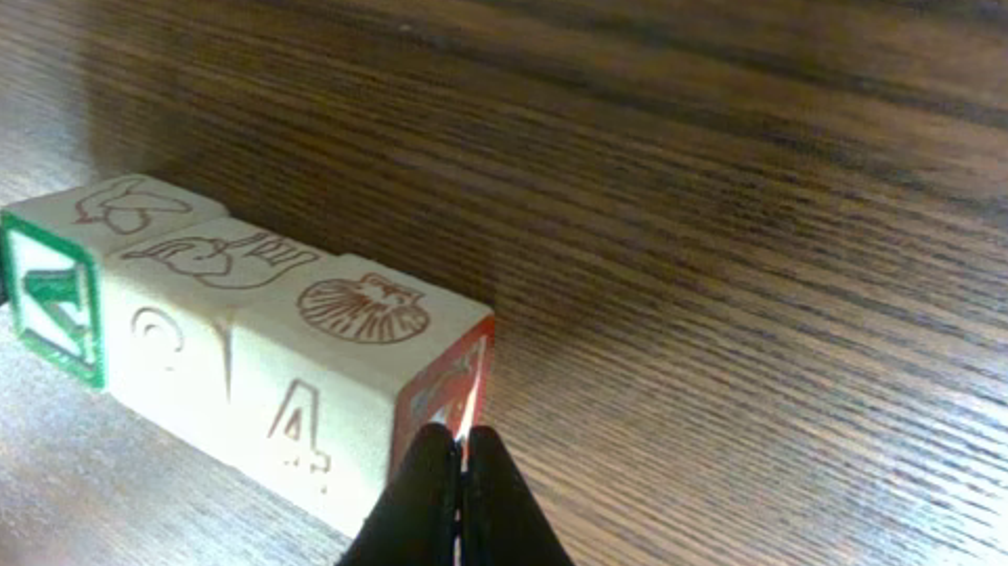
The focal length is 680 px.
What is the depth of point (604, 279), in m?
0.104
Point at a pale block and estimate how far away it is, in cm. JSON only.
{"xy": [63, 229], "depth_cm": 12.2}
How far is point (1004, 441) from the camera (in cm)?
8.3
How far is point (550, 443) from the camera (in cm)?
11.6
